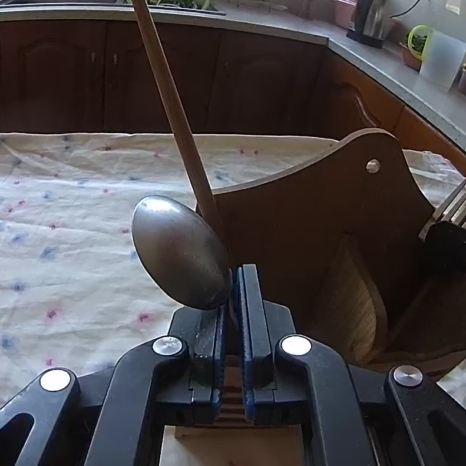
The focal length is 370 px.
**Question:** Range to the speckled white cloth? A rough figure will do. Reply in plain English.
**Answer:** Maybe 10 inches.

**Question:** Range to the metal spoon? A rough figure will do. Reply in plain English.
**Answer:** Maybe 4 inches.

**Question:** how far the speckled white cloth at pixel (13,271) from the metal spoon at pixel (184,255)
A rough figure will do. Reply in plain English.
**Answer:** Estimated: 10 inches.

